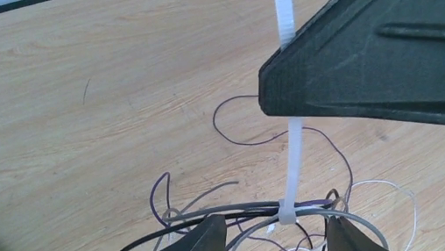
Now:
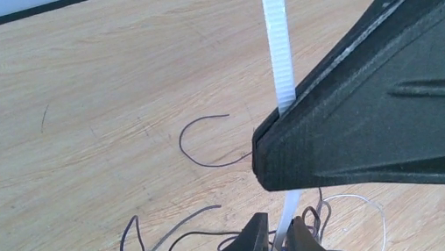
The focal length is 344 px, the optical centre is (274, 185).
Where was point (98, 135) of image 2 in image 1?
[136, 109]
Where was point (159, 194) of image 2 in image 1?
[192, 169]
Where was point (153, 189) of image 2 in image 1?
[186, 163]
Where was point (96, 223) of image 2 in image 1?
[131, 193]
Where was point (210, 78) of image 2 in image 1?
[246, 58]
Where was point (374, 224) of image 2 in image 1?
[404, 211]
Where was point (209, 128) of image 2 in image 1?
[243, 107]
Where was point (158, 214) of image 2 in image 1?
[190, 188]
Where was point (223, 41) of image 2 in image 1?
[260, 22]
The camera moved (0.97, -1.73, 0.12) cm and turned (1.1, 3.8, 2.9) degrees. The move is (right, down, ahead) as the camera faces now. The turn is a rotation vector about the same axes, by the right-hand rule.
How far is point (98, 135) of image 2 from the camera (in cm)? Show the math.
In image 1: (136, 109)
Lens distortion: small
Corrected for the turn = (136, 109) rotated by (-1.1, -3.8, -2.9) degrees = (106, 122)
Disparity in y = 122 - 135 = -13 px
Pixels from centre = 122 - 185 = -63 px
Depth = (focal length * move down - pixels from centre * move ahead) / disparity = (344 * (-1.73) - (-63) * 0.12) / (-13) = (-595.12 - (-7.56)) / (-13) = -587.56 / (-13) = 45.2 cm
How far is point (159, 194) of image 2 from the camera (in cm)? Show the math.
In image 1: (192, 169)
Lens distortion: small
Corrected for the turn = (192, 169) rotated by (-1.1, -3.8, -2.9) degrees = (167, 180)
Disparity in y = 180 - 194 = -14 px
Pixels from centre = 180 - 185 = -5 px
Depth = (focal length * move down - pixels from centre * move ahead) / disparity = (344 * (-1.73) - (-5) * 0.12) / (-14) = (-595.12 - (-0.6)) / (-14) = -594.52 / (-14) = 42.5 cm
